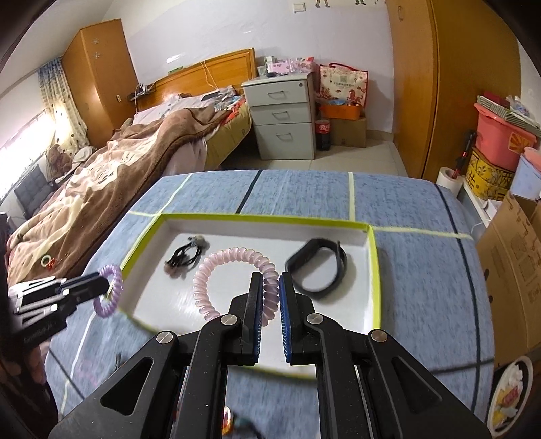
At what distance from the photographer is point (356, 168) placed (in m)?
1.200

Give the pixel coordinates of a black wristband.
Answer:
[316,267]

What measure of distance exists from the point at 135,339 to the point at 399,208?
0.370 metres

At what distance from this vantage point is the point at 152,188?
0.405m

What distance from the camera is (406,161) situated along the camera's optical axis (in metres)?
1.053

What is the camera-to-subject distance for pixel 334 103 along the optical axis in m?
1.215

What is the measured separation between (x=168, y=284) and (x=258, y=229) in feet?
0.421

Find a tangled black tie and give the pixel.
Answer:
(184, 257)

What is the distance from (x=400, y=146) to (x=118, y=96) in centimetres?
265.6

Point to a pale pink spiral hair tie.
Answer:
(233, 270)

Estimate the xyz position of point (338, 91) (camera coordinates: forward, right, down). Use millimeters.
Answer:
(1163, 482, -940)

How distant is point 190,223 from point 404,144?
4.439 ft

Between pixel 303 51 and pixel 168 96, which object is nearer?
pixel 303 51

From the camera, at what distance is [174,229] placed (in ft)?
0.943

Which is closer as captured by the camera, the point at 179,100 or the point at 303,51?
the point at 303,51

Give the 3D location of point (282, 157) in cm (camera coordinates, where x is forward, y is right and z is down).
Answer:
(138.1, 9.0, -47.9)

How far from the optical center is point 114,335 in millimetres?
179

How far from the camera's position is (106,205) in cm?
54.7

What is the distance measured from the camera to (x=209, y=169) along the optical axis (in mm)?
946

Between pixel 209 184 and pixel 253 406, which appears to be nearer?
pixel 253 406
